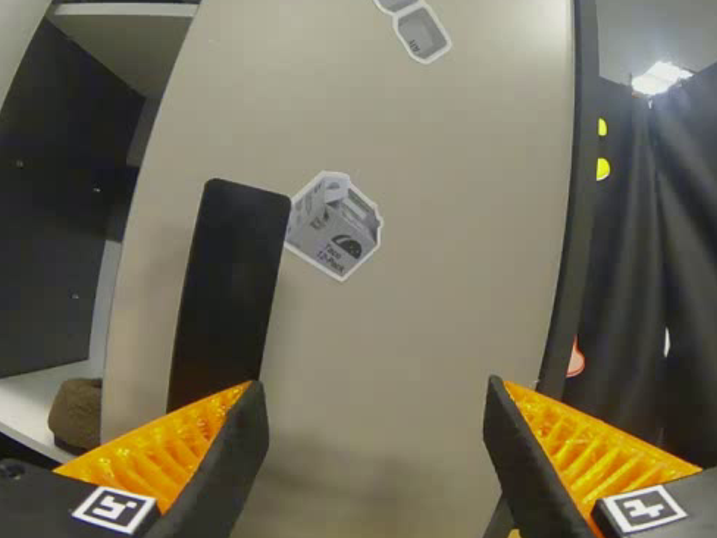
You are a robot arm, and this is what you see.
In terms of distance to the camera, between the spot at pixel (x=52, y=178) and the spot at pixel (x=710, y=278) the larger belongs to the spot at pixel (x=710, y=278).
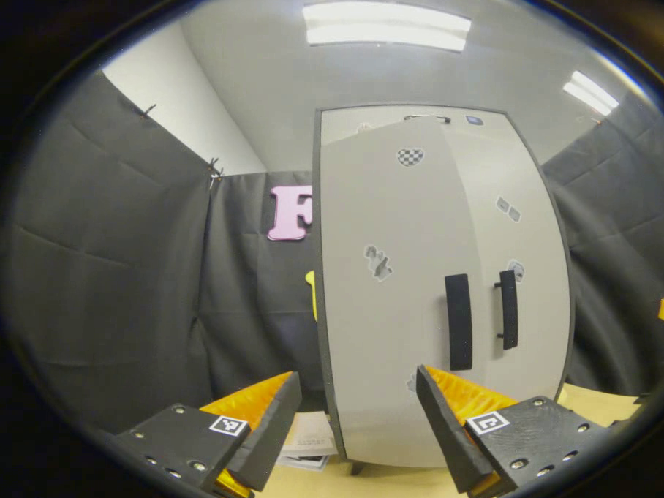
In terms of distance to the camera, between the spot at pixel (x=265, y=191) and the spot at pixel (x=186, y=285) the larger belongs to the spot at pixel (x=265, y=191).
